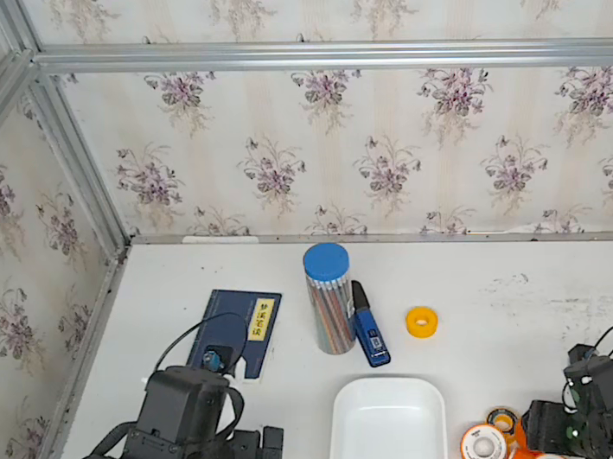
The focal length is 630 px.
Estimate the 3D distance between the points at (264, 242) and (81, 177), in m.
0.340
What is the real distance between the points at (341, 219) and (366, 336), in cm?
30.2
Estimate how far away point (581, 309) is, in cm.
112.6
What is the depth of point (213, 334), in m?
1.077
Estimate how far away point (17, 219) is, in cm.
96.1
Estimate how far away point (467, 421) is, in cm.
97.6
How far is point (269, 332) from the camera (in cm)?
108.0
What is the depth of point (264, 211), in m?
1.224
